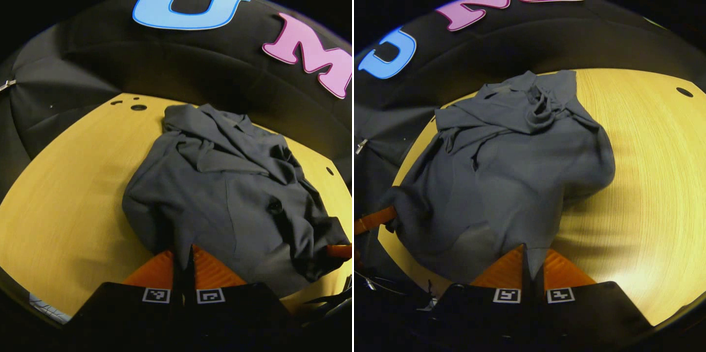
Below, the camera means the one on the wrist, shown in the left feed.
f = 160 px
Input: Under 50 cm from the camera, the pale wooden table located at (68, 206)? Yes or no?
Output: Yes.
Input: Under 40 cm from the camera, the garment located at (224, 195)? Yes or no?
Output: Yes.
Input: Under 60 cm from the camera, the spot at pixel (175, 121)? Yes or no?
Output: Yes.
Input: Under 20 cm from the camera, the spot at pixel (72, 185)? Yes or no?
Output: No.
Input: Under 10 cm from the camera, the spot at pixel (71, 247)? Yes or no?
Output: No.
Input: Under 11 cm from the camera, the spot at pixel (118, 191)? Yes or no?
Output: No.
